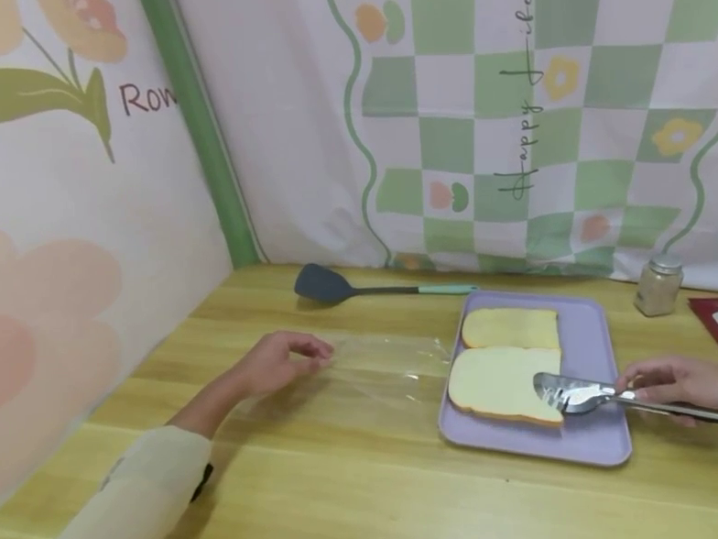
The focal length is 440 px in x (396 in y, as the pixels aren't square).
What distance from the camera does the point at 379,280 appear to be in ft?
2.677

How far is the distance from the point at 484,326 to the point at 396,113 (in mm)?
373

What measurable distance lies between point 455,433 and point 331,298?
1.184 ft

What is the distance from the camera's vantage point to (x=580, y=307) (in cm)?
65.4

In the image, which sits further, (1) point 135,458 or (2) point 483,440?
(2) point 483,440

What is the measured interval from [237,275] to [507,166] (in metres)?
0.570

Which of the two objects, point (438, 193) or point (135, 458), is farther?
point (438, 193)

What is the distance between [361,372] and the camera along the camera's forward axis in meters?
0.622

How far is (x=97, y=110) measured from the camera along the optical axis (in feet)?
1.905

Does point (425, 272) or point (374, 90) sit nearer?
point (374, 90)

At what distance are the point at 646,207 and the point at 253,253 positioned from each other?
71.8 cm

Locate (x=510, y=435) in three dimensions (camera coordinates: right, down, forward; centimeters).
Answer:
(17.5, 21.4, 49.5)

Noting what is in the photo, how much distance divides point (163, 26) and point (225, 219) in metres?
0.347

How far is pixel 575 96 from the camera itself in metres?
0.555

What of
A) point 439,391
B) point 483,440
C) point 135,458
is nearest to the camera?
point 135,458

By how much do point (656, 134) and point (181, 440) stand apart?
2.282 ft

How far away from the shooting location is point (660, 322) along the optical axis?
60.6 cm

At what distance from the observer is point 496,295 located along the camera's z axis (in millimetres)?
710

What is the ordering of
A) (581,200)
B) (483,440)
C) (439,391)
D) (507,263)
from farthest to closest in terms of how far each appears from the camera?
(507,263), (581,200), (439,391), (483,440)

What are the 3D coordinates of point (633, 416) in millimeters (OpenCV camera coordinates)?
(327, 197, 490)

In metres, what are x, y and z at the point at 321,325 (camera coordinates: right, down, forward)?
(-0.060, 0.102, 0.742)

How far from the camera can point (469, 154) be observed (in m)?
0.600

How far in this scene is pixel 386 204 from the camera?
72.8 centimetres
